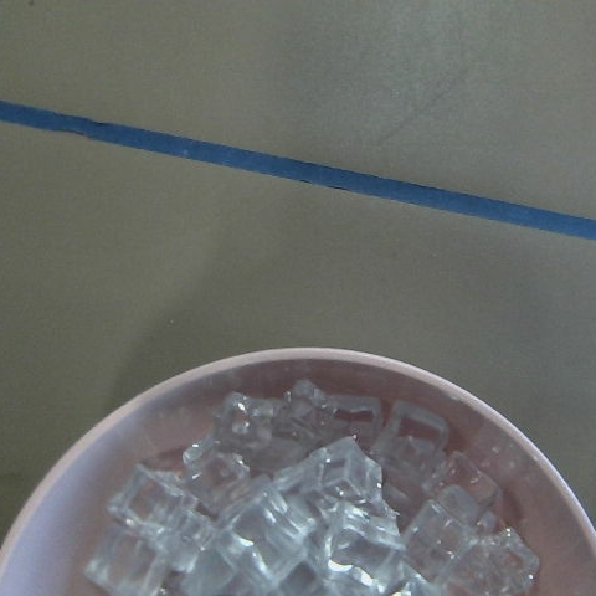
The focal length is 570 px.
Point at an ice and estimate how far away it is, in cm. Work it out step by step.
Pixel: (153, 497)
Opposite edges: (127, 482), (173, 518)
Size in pixels = √((173 − 127)² + (518 − 482)²) = 58 px
Physical size ≈ 2.3 cm
Distance = focal length × physical size ÷ size in pixels = 570 × 2.3 ÷ 58 = 22.6 cm
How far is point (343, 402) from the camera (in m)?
0.229
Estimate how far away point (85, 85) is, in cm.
28.8
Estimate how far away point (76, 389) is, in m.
0.276
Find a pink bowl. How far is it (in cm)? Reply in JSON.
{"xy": [54, 537], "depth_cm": 19.6}
